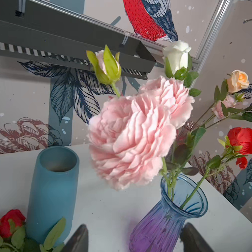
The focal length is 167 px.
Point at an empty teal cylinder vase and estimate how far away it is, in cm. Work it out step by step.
Position in the image: (52, 193)
Edge pixels: (47, 235), (60, 146)
Size in pixels = sqrt((60 - 47)^2 + (235 - 146)^2) = 90 px
Actual size ≈ 17.3 cm
Depth = focal length * actual size / size in pixels = 167 * 17.3 / 90 = 32.1 cm
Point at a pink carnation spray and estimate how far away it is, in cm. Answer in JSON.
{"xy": [129, 139], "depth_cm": 11.7}
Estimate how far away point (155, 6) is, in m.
0.59
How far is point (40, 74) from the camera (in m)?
0.50
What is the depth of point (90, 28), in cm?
46.1
